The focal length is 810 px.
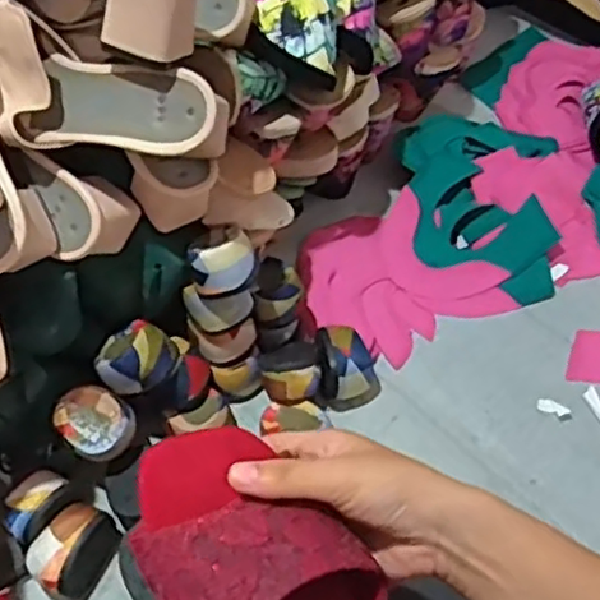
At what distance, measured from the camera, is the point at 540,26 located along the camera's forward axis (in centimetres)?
99.5

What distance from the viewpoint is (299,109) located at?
0.679 meters

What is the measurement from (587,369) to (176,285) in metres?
0.364

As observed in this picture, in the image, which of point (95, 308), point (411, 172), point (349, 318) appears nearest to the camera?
point (95, 308)

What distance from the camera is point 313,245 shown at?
786mm

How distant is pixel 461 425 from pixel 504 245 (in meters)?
0.188

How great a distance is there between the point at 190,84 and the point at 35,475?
317 millimetres

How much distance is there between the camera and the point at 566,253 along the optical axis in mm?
773

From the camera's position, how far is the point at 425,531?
1.298ft

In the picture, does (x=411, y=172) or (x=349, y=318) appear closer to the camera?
(x=349, y=318)

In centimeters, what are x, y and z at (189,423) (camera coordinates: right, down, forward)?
(-8.9, 9.8, 66.0)

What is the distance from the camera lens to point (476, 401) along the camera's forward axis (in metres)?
0.696

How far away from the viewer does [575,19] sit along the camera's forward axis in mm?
953

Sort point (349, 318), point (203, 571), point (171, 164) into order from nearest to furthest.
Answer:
point (203, 571) < point (171, 164) < point (349, 318)

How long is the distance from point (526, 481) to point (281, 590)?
330 millimetres

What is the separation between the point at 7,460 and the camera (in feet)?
2.109

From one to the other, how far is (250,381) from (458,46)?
1.452ft

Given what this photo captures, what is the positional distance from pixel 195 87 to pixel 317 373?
25.6 centimetres

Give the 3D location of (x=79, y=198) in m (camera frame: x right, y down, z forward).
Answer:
(-0.155, -0.072, 0.571)

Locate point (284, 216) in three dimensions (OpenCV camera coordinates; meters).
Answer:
(-0.014, -0.074, 0.703)

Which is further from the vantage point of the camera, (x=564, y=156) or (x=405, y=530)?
(x=564, y=156)

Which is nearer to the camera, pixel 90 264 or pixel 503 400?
pixel 90 264

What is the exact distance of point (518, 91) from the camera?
2.995 ft
